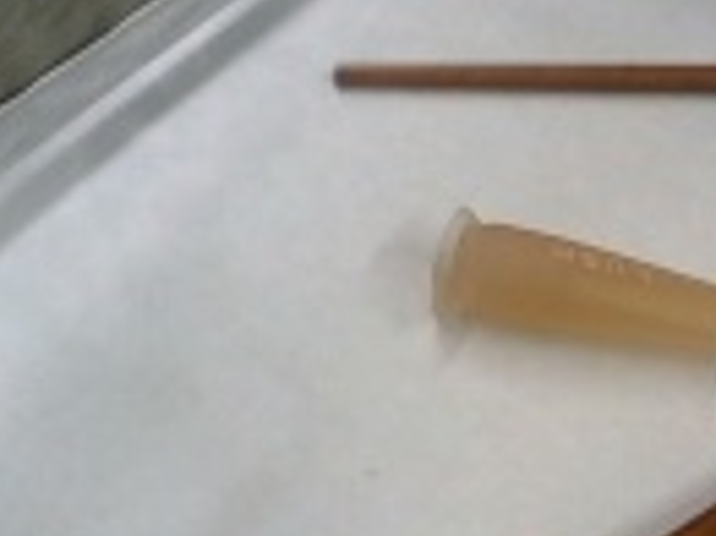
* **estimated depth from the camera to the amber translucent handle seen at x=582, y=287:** 22.7cm
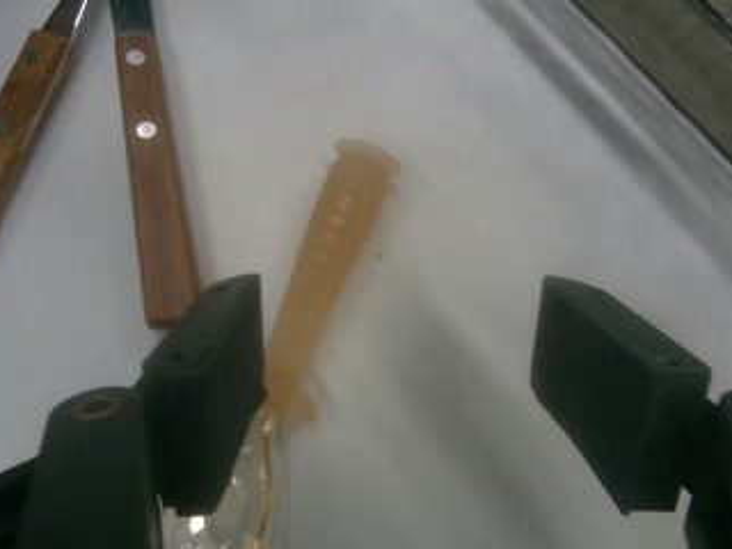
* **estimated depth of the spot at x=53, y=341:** 15.1cm
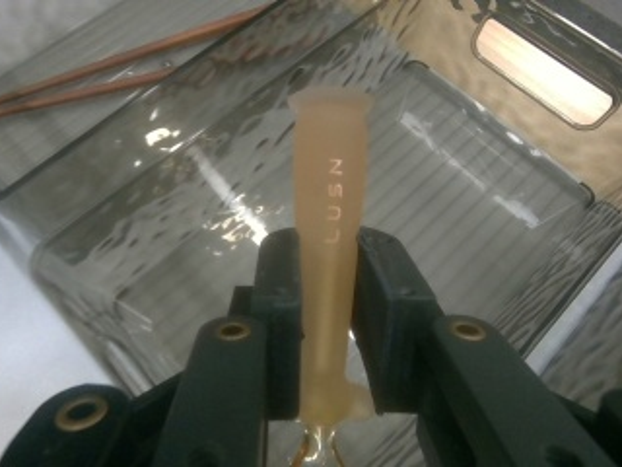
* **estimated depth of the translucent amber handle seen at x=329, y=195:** 8.2cm
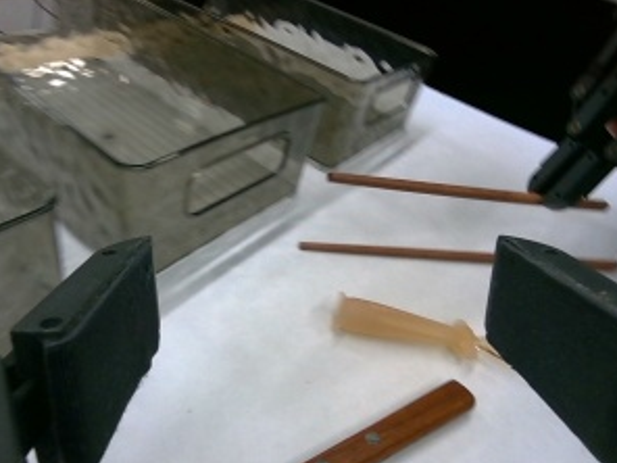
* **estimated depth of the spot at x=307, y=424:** 20.4cm
